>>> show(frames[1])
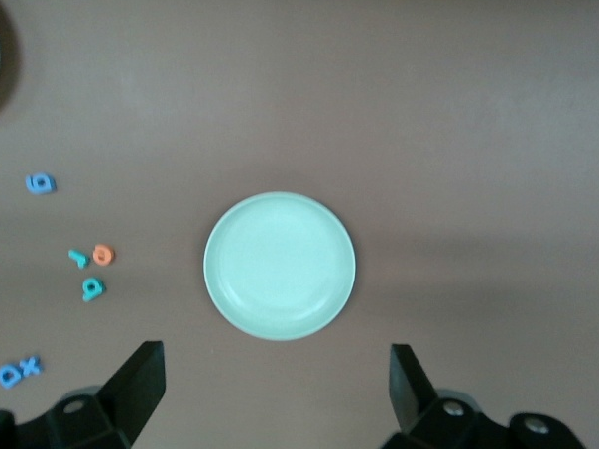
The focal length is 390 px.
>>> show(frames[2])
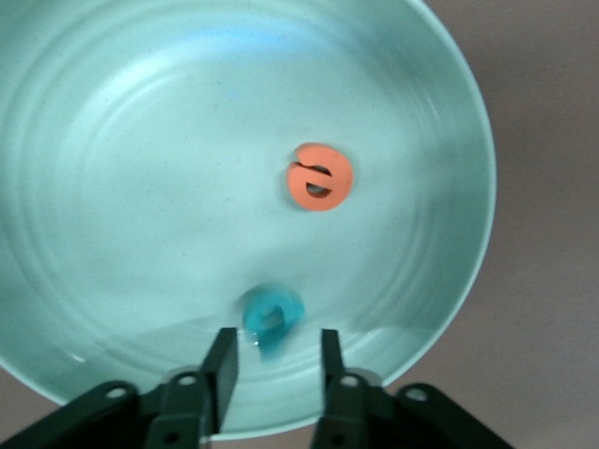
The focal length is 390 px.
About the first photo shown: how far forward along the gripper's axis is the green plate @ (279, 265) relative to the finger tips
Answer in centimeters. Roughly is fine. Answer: Approx. 36cm.
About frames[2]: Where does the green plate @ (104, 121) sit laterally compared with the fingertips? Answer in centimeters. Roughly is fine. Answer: Left 6cm.
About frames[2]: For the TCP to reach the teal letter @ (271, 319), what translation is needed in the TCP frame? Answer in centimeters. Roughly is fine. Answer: Left 0cm, up 1cm and forward 1cm.
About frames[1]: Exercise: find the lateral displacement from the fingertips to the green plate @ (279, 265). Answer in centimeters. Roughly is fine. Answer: Left 2cm.
